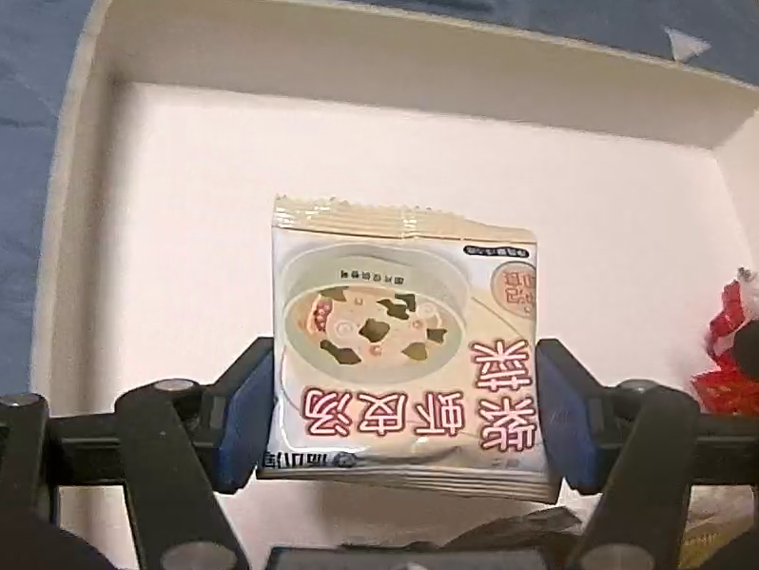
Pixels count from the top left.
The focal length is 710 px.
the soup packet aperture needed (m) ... 0.051
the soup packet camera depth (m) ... 0.136
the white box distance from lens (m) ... 0.186
